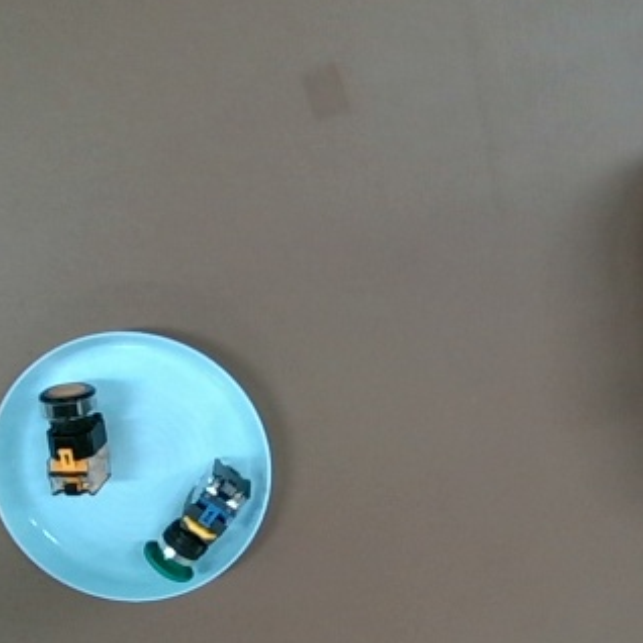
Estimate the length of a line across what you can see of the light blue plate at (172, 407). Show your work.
Real span ~ 18.4 cm
Opposite edges: (129, 332), (129, 601)
Span in pixels = 601 - 332 = 269 px
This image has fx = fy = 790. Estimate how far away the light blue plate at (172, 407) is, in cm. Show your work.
Depth = focal length * real span / span in pixels = 790 * 18.4 / 269 = 54.0 cm
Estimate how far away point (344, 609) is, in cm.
56.0
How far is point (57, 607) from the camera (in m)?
0.554
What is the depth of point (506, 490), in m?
0.545
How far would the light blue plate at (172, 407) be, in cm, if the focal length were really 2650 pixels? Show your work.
Depth = focal length * real span / span in pixels = 2650 * 18.4 / 269 = 181.3 cm
